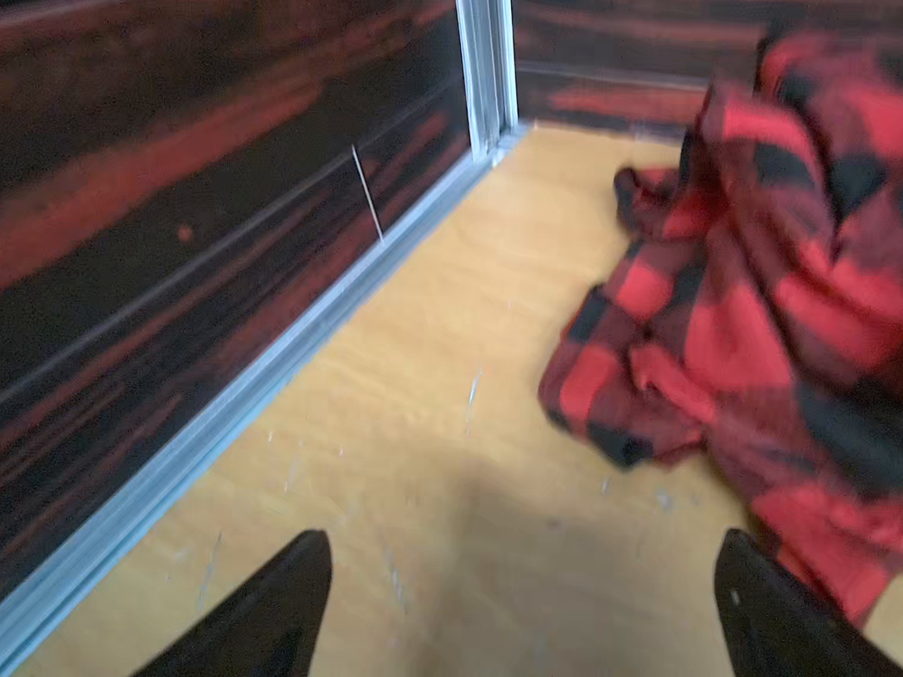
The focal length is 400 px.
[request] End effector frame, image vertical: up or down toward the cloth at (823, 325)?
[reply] Up
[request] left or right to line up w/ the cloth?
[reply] Right
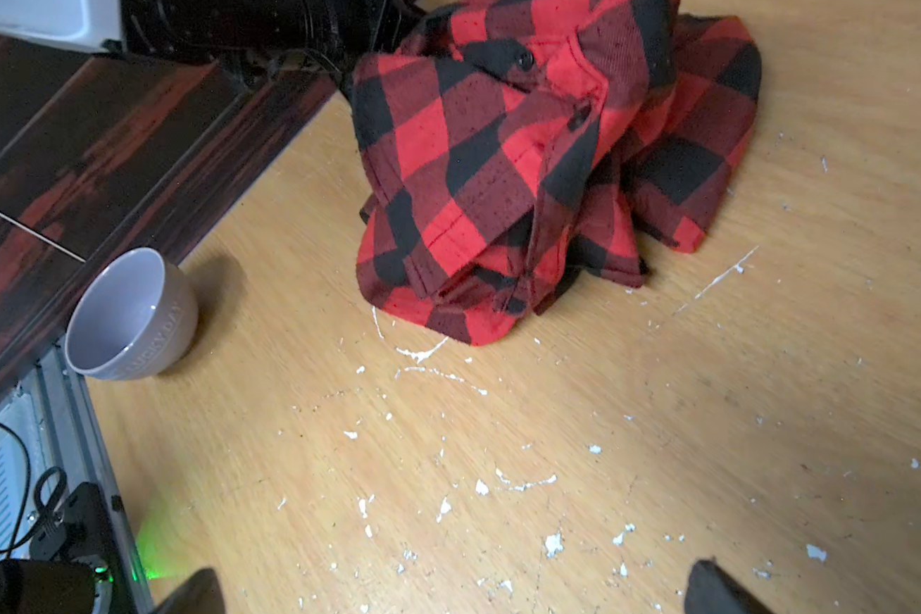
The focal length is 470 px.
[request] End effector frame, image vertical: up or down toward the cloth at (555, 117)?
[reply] Up
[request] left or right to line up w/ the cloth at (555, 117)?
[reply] Right
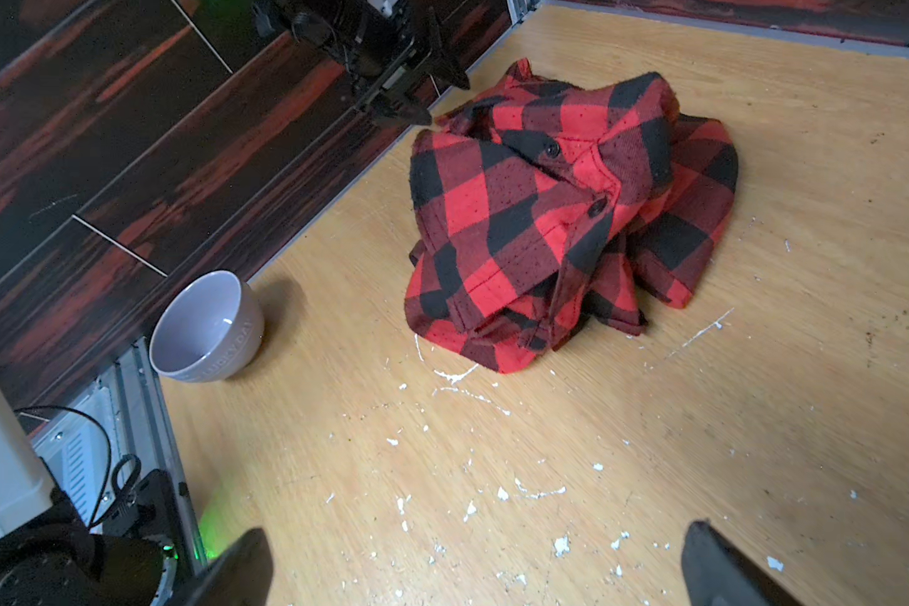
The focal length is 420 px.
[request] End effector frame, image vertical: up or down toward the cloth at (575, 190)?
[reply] Up
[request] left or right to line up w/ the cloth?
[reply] Right
